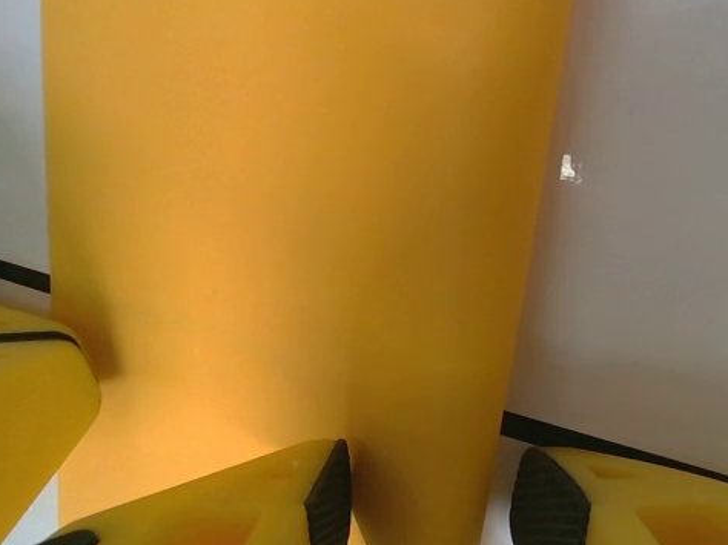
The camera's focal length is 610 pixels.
The distance from the fingertips to the yellow block seen at x=301, y=65 is 6.3 centimeters.
